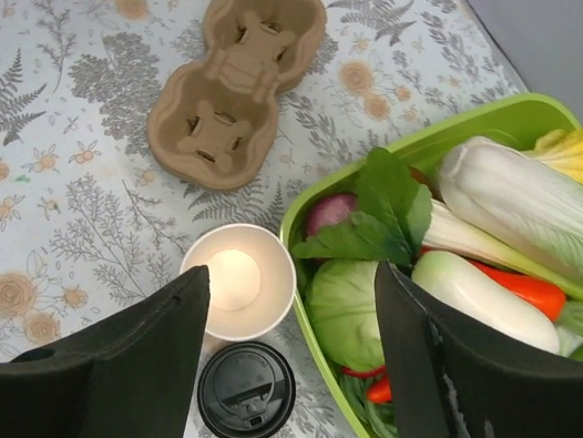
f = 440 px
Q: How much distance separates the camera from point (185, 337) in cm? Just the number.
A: 11.3
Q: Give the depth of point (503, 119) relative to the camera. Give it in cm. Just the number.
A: 45.2
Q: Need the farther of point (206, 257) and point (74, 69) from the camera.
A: point (74, 69)
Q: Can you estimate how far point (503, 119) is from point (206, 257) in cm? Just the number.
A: 33.6
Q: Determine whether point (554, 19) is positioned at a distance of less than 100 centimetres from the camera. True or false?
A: True.
